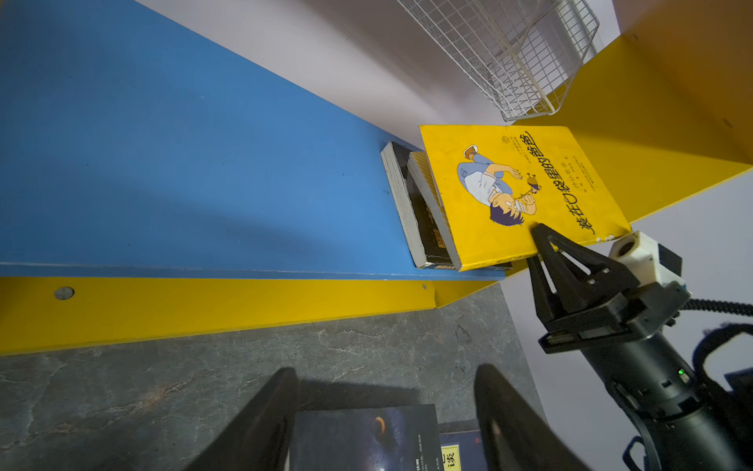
Would a hand coming straight in from the right edge of the frame pass the yellow book at x=513, y=177's horizontal position before reaching the black book at x=388, y=439's? Return JSON.
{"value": "yes"}

The gripper is over the black book at x=388, y=439 and must go to the yellow book at x=513, y=177. Which way across the image should it move, right or left? Return JSON.
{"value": "right"}

